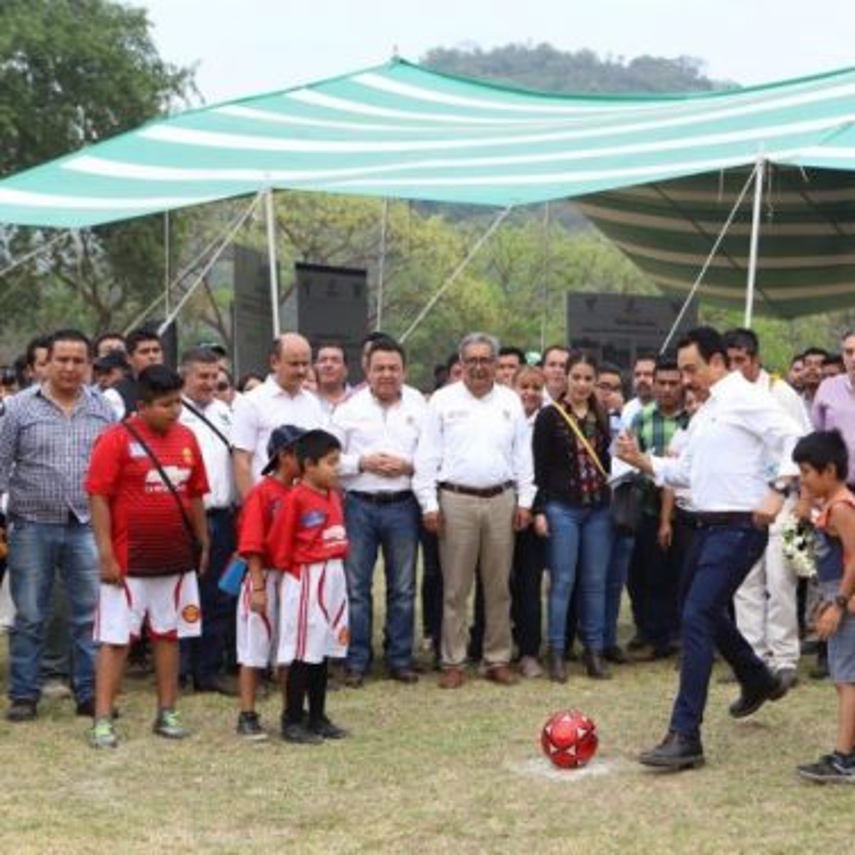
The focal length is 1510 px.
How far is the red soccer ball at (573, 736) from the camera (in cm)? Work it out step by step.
Edge pixels: (570, 710), (570, 770)
Actual size ~ 22.6 cm
Size in the image = 770 - 710 = 60 px
Distance = focal length * actual size / size in the image = 1510 * 22.6 / 60 = 568.8 cm
